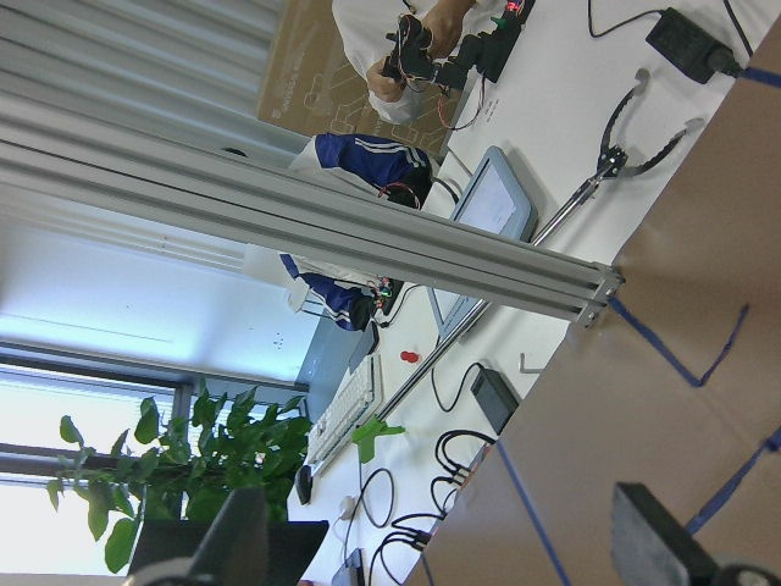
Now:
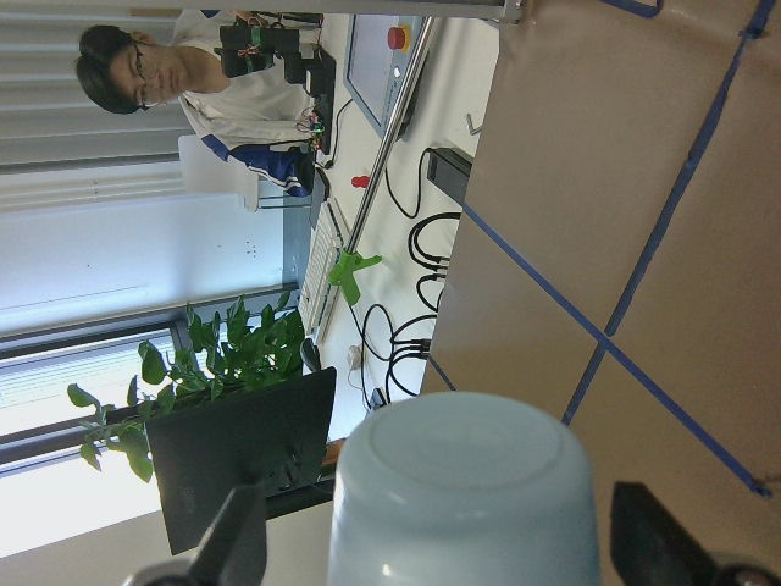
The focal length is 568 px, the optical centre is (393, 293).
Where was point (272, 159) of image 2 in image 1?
[333, 291]
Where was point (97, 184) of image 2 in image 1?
[166, 241]
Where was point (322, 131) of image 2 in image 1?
[389, 295]
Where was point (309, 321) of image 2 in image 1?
[315, 453]
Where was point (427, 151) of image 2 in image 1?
[477, 366]
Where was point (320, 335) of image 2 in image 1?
[320, 469]
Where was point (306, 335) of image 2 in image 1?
[307, 461]
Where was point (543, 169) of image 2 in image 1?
[575, 451]
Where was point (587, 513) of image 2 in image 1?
out of view
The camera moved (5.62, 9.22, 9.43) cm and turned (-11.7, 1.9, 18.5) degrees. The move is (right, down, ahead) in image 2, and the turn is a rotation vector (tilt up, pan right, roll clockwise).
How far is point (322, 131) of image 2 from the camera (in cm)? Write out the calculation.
In image 1: (389, 295)
Lens distortion: small
With the camera's turn undone = (389, 295) rotated by (11.7, -1.9, -18.5) degrees = (352, 184)
Disparity in y = 184 − 131 = 53 px
Pixels from centre = 184 − 293 = -109 px
Depth = (focal length × move down − pixels from centre × move ahead) / disparity = (568 × 9.22 − (-109) × 9.43) / 53 = (5236.96 − (-1027.87)) / 53 = 6264.83 / 53 = 118.2 cm
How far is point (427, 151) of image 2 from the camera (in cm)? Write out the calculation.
In image 1: (477, 366)
Lens distortion: small
With the camera's turn undone = (477, 366) rotated by (11.7, -1.9, -18.5) degrees = (458, 224)
Disparity in y = 224 − 151 = 73 px
Pixels from centre = 224 − 293 = -69 px
Depth = (focal length × move down − pixels from centre × move ahead) / disparity = (568 × 9.22 − (-69) × 9.43) / 73 = (5236.96 − (-650.67)) / 73 = 5887.63 / 73 = 80.7 cm
